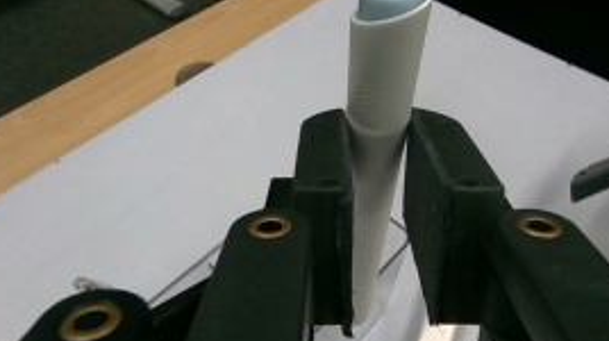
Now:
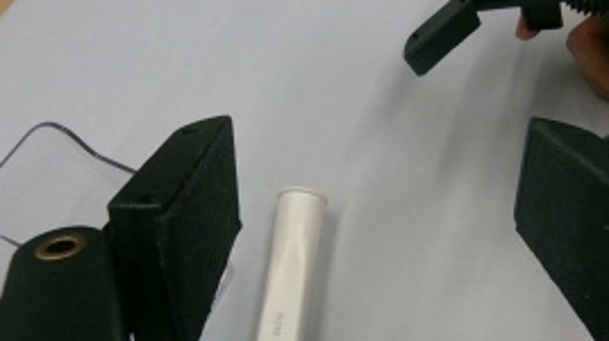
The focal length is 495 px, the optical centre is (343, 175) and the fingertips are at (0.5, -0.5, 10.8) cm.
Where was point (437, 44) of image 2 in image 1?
[593, 183]
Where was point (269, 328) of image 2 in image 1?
out of view
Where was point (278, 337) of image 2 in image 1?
out of view
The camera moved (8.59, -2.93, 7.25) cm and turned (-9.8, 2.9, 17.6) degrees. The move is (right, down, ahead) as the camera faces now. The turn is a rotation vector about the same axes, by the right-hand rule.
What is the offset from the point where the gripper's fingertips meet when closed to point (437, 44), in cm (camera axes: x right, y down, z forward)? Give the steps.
In image 1: (593, 183)
Lens distortion: small
Corrected for the turn = (593, 183) rotated by (9.8, -2.9, -17.6) degrees = (546, 27)
Disparity in x = 546 - 437 = 109 px
Pixels from centre = 546 - 343 = 203 px
Depth = (focal length * move right - pixels from centre * move ahead) / disparity = (495 * 8.59 - 203 * 7.25) / 109 = (4252.05 - 1471.75) / 109 = 2780.3 / 109 = 25.5 cm
Right of the camera = (x - centre x) * depth / focal length = (437 - 343) * 25.5 / 495 = 4.8 cm
Down from the camera = (y - centre y) * depth / focal length = (44 - 175) * 25.5 / 495 = -6.7 cm
Offset = (right, down, depth) - fingertips = (4.8, -6.7, 25.5) - (0.5, -0.5, 10.8) = (4.3, -6.2, 14.7) cm
Is that point where the fingertips would close? no
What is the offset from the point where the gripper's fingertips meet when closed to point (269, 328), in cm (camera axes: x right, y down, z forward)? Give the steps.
In image 1: out of view, so can't triangulate
Depth ≈ 22.4 cm
Right of the camera = (x - centre x) * depth / focal length = (269 - 343) * 22.4 / 495 = -3.3 cm
Down from the camera = (y - centre y) * depth / focal length = (328 - 175) * 22.4 / 495 = 6.9 cm
Offset = (right, down, depth) - fingertips = (-3.3, 6.9, 22.4) - (0.5, -0.5, 10.8) = (-3.8, 7.4, 11.6) cm
Is that point where the fingertips would close? no
